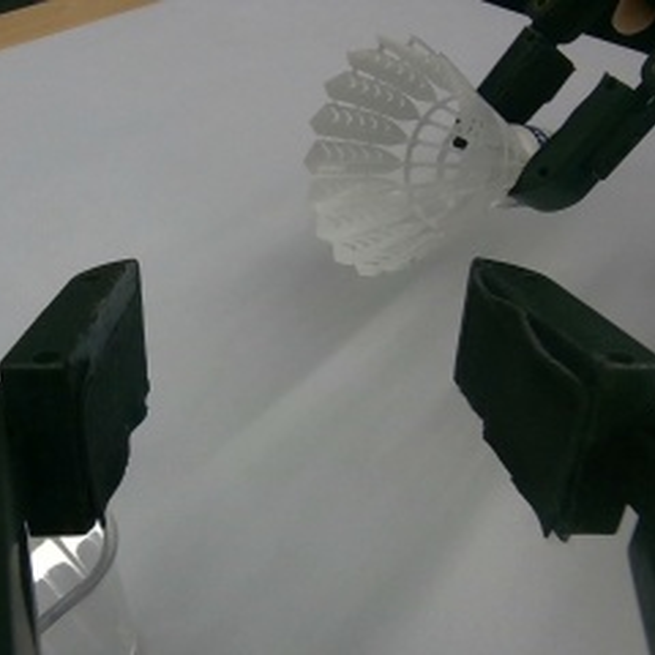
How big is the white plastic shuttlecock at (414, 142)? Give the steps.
Physical span ≈ 5.9 cm
Endpoints: (333, 244), (466, 78)
Span in pixels = √((466 − 333)² + (244 − 78)²) = 213 px
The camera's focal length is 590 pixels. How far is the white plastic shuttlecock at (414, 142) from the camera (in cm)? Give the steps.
Depth = focal length × physical span / span in pixels = 590 × 5.9 / 213 = 16.3 cm
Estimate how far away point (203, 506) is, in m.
0.19
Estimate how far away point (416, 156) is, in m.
0.18
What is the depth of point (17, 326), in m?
0.24
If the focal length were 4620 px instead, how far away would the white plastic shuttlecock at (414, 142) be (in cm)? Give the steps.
Depth = focal length × physical span / span in pixels = 4620 × 5.9 / 213 = 128.0 cm
